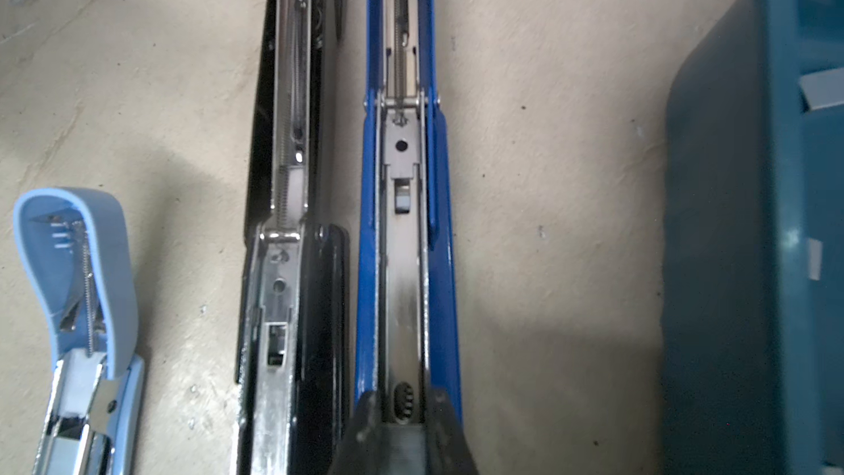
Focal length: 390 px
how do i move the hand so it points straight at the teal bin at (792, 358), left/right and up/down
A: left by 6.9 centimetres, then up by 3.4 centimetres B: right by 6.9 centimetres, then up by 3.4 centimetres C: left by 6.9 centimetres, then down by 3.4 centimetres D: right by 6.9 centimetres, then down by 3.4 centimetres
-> B
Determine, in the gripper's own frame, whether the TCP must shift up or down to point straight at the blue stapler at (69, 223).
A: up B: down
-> A
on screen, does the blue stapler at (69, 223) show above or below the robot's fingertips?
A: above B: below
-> A
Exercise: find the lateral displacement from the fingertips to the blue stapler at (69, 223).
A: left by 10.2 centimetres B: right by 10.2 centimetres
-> A
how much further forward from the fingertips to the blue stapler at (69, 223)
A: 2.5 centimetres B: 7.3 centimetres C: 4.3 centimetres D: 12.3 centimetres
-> C
